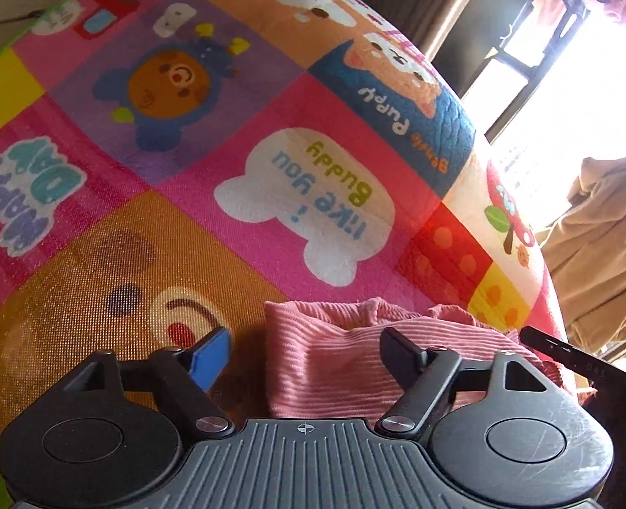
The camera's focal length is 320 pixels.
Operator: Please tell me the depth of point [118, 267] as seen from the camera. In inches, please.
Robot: Looks like 6.4 in.
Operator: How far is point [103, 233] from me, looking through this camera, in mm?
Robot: Point [103, 233] sits about 172 mm away.
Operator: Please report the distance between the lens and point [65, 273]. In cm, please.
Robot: About 14.4 cm.
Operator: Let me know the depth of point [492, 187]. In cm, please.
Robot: I'd estimate 33.3 cm.
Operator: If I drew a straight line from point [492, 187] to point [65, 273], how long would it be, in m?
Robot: Estimated: 0.419 m.
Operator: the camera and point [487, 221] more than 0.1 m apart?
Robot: yes
